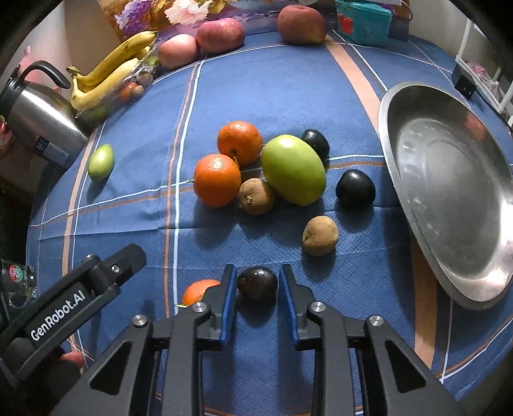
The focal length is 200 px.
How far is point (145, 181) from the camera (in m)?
0.186
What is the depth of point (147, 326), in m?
0.062
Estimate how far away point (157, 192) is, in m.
0.178
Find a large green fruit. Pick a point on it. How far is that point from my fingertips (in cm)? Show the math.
Where the fingertips would meet: at (257, 274), depth ≈ 12.9 cm
Large green fruit: at (292, 168), depth ≈ 11.8 cm
Ahead = object depth - fingertip depth = 11.8 - 12.9 = -1.1 cm
Right of the fingertips ≈ 2.2 cm
Down from the fingertips ≈ -6.9 cm
Straight-line distance = √(ahead² + right² + down²) = √((-1.1)² + 2.2² + (-6.9)²) = 7.3 cm
